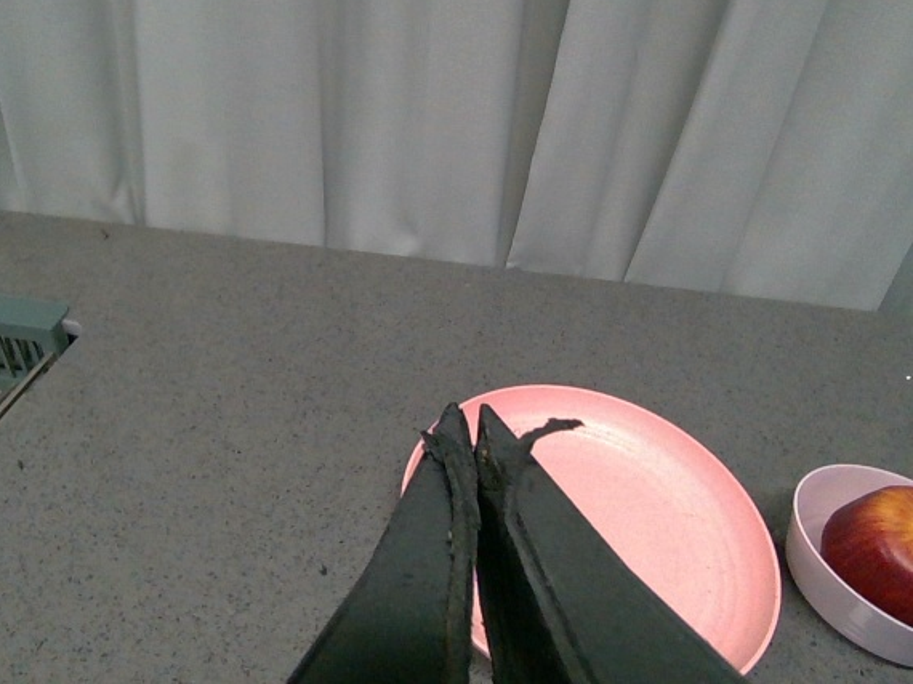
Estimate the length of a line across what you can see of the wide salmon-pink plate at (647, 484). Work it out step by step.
Actual size ≈ 20.8 cm
Opposite edges: (524, 386), (779, 608)
Size in pixels = √((779 - 524)² + (608 - 386)²) = 338 px
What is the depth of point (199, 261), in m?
0.672
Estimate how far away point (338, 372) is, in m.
0.539
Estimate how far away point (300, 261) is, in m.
0.684
